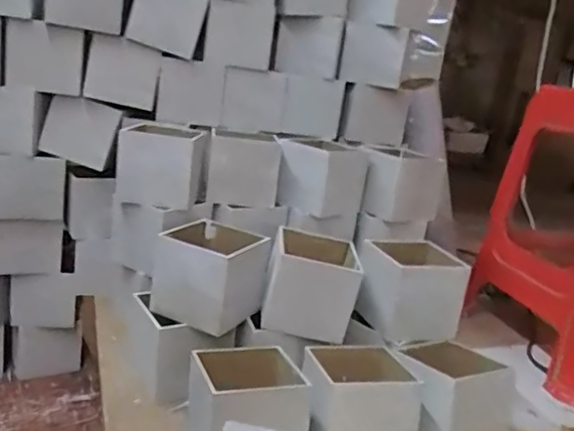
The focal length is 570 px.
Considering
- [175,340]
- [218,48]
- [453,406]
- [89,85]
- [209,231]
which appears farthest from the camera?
[218,48]

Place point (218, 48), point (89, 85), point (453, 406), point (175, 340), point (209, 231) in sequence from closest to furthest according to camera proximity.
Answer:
point (453, 406)
point (175, 340)
point (209, 231)
point (89, 85)
point (218, 48)

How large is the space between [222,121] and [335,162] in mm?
228

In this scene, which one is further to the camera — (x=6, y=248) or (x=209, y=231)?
(x=6, y=248)

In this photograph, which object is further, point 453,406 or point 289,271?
point 289,271

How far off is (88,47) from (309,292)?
52.4cm

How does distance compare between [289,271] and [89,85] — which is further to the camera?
[89,85]

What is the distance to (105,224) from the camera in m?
1.02

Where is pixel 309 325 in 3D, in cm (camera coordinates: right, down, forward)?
(3.0, 15.0, 78.1)

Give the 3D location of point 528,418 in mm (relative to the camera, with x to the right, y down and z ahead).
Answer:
(353, 297, 841)

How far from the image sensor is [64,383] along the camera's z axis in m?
1.09

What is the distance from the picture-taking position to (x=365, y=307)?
2.765 ft

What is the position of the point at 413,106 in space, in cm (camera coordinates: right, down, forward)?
(24.6, -21.2, 111.6)

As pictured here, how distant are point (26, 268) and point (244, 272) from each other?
485 mm

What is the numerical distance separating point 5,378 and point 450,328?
81.5 cm

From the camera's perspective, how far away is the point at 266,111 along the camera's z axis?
3.498ft

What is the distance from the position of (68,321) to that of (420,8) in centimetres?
87.7

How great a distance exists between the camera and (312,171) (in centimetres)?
93.1

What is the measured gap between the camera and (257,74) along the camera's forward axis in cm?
101.9

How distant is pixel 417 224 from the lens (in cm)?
100.0

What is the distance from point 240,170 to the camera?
91.1 centimetres

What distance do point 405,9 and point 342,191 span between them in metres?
0.37

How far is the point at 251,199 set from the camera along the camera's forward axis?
0.94 metres
